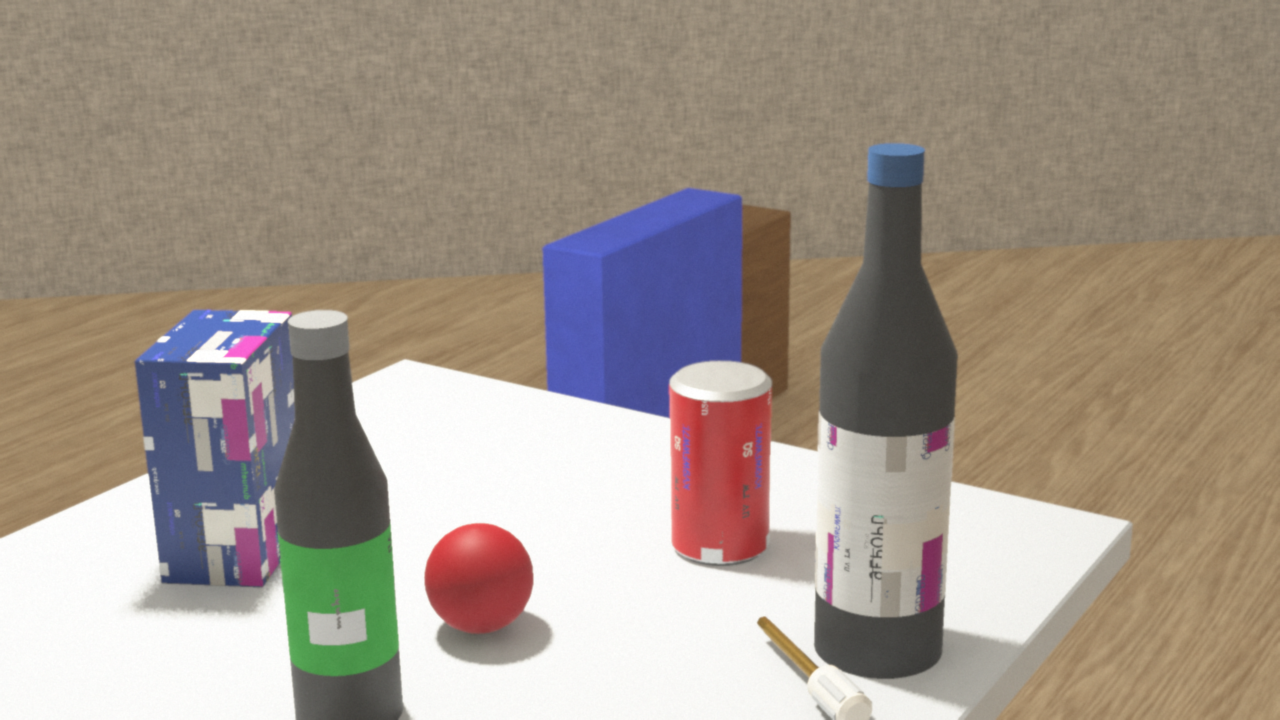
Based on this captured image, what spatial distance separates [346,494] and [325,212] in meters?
3.659

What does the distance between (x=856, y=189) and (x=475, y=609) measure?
12.245 feet

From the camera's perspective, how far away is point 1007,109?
4.602m

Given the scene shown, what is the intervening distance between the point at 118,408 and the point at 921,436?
3015mm

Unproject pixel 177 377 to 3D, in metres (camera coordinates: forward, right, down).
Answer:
(1.053, -0.286, 0.011)

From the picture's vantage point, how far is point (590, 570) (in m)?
1.114

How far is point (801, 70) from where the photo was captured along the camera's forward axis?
449.1 cm

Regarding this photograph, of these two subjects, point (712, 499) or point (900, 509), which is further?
point (712, 499)

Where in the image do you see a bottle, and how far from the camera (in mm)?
[335, 540], 886 mm

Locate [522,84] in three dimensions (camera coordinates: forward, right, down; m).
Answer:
(4.407, -0.304, -0.713)

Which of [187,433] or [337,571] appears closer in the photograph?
[337,571]

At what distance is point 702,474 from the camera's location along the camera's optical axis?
3.589 ft

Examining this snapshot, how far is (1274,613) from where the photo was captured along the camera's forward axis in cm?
273.0

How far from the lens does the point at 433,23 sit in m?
4.326

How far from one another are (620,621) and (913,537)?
201mm

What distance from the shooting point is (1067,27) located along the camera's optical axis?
454.8cm

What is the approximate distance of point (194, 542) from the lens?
1091mm

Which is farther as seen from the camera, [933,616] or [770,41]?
[770,41]
